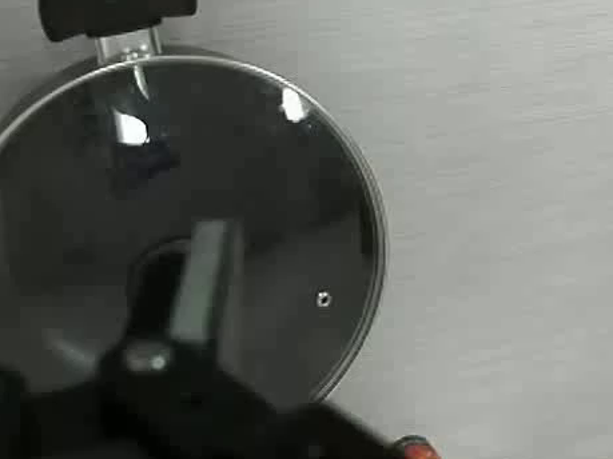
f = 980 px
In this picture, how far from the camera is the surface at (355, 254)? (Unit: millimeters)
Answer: The surface at (355, 254) appears at a camera distance of 552 millimeters.
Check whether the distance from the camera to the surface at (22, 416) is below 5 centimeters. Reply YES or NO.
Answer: NO
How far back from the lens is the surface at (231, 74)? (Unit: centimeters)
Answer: The distance from the camera to the surface at (231, 74) is 54.0 centimeters.
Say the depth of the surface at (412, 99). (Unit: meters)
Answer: In this image, the depth of the surface at (412, 99) is roughly 0.677 meters.
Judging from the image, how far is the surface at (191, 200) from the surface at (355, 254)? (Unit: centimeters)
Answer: The Euclidean distance from the surface at (191, 200) to the surface at (355, 254) measures 10.1 centimeters.
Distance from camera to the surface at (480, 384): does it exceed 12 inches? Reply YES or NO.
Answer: YES
